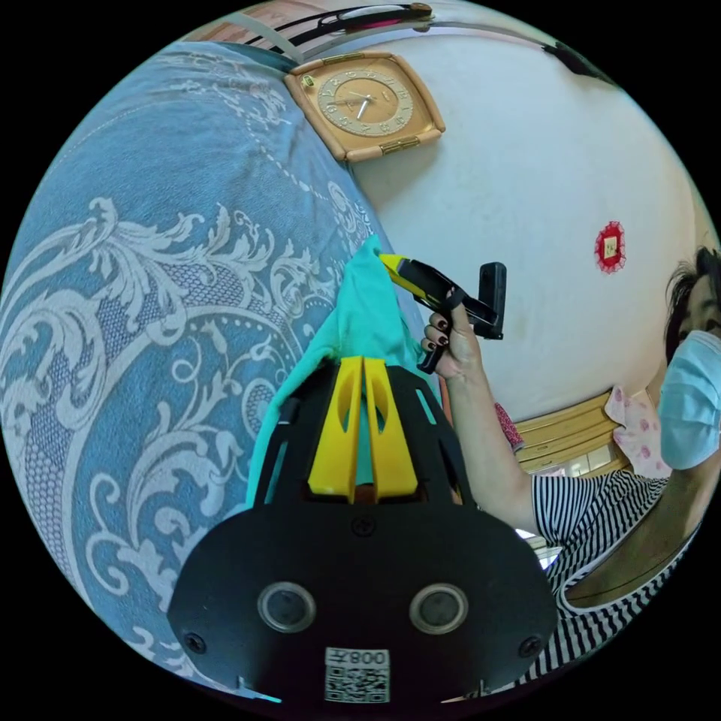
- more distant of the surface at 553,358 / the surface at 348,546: the surface at 553,358
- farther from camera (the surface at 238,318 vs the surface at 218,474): the surface at 238,318
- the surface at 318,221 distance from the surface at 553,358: 175.7 cm
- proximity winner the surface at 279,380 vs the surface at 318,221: the surface at 279,380
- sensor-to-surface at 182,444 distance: 8.1 cm
